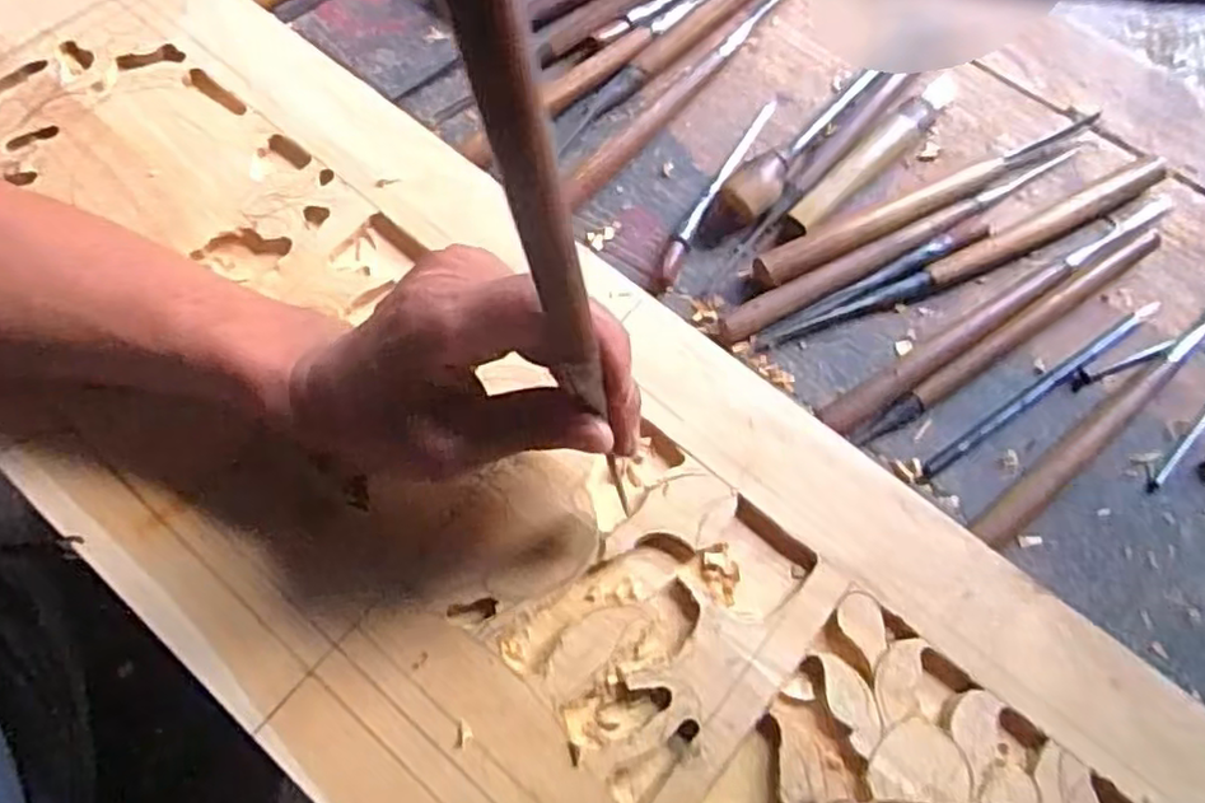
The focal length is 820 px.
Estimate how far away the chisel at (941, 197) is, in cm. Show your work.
Endpoints: (750, 280), (1097, 115)
Actual size ~ 22.2 cm
Size in the image = sqrt((1097 - 750)**2 + (280 - 115)**2) = 384 px
Depth = focal length * actual size / size in the image = 820 * 22.2 / 384 = 47.4 cm
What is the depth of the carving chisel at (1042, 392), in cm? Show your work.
Endpoints: (915, 477), (1159, 305)
Actual size ~ 16.0 cm
Size in the image = sqrt((1159 - 915)**2 + (477 - 305)**2) = 299 px
Depth = focal length * actual size / size in the image = 820 * 16.0 / 299 = 43.9 cm
